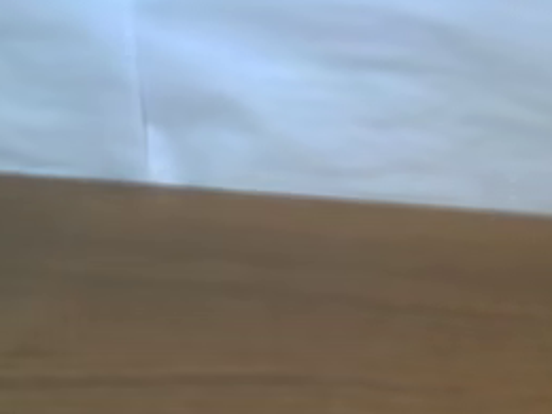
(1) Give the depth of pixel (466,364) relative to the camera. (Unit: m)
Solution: ~0.433 m
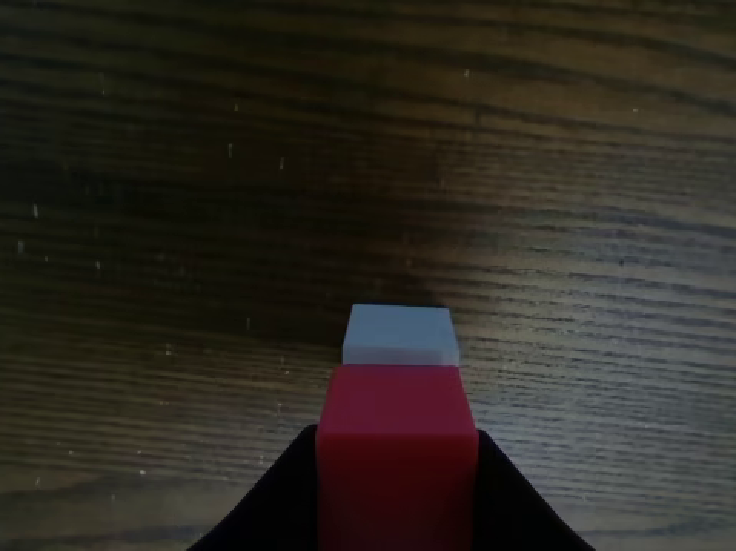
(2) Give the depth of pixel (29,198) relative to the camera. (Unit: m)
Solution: ~0.131 m
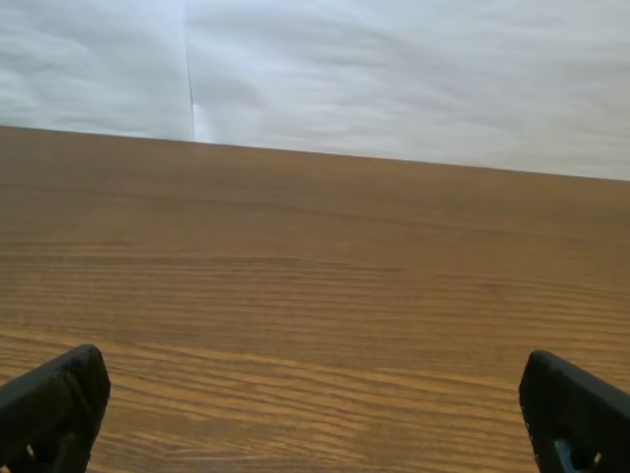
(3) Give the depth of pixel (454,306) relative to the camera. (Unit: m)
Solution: ~0.370 m
